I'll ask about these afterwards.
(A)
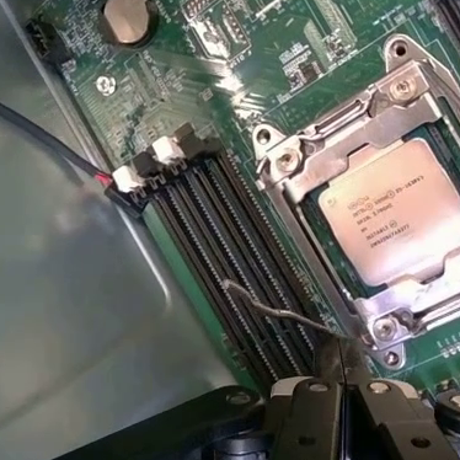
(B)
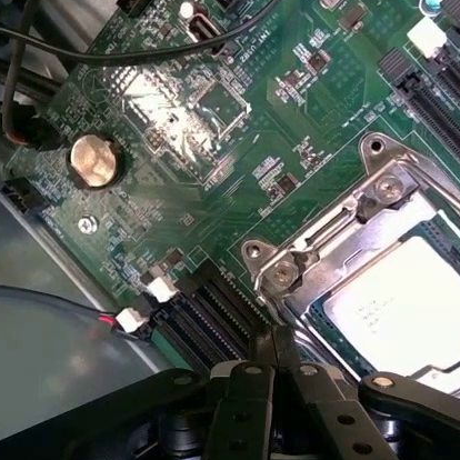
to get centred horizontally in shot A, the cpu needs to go left.
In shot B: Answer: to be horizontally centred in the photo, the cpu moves left.
